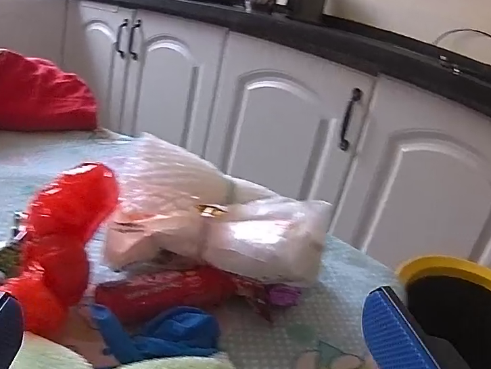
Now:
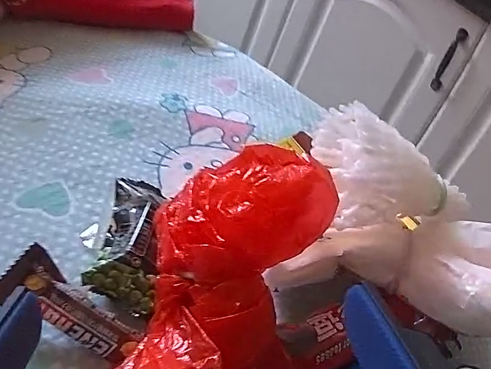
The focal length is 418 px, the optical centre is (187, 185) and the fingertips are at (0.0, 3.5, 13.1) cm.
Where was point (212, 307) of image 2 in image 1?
[41, 251]
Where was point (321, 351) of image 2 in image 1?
[130, 291]
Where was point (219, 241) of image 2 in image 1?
[47, 215]
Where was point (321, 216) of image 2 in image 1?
[113, 196]
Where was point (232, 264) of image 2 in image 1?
[54, 227]
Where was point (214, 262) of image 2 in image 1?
[45, 227]
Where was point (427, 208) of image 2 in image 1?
[220, 198]
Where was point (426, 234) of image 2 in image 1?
[223, 216]
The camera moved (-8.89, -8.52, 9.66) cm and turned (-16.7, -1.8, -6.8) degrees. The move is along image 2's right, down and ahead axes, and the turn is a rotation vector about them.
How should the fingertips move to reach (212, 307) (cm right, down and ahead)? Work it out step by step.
Match in image 1: (41, 251)
Lens distortion: small
With the camera's turn undone = (41, 251) rotated by (16.7, 1.8, 6.8) degrees = (56, 112)
Shift in y = 112 - 307 = -195 px
Pixels from centre = 112 - 185 = -73 px
Depth = (focal length · move down - pixels from centre · move ahead) / shift = (418 · (-8.52) - (-73) · 9.66) / (-195) = (-3561.36 - (-705.18)) / (-195) = -2856.18 / (-195) = 14.6 cm
Right of the camera = (x - centre x) · depth / focal length = (212 - 187) · 14.6 / 418 = 0.9 cm
Down from the camera = (y - centre y) · depth / focal length = (307 - 185) · 14.6 / 418 = 4.3 cm
From the fingertips = (right, down, depth) - fingertips = (0.9, 4.3, 14.6) - (0.0, 3.5, 13.1) = (0.9, 0.8, 1.5) cm
Would the fingertips close on that exact spot? maybe
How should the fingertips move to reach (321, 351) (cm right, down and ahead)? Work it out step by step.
Match in image 1: (130, 291)
Lens distortion: noticeable, but triangulation still works here
With the camera's turn undone = (130, 291) rotated by (16.7, 1.8, 6.8) degrees = (140, 161)
Shift in y = 161 - 351 = -190 px
Pixels from centre = 161 - 185 = -24 px
Depth = (focal length · move down - pixels from centre · move ahead) / shift = (418 · (-8.52) - (-24) · 9.66) / (-190) = (-3561.36 - (-231.84)) / (-190) = -3329.52 / (-190) = 17.5 cm
Right of the camera ≈ 6.2 cm
Down from the camera ≈ 7.7 cm
From the fingertips = (right, down, depth) - fingertips = (6.2, 7.7, 17.5) - (0.0, 3.5, 13.1) = (6.2, 4.2, 4.4) cm
Would the fingertips close on that exact spot? no
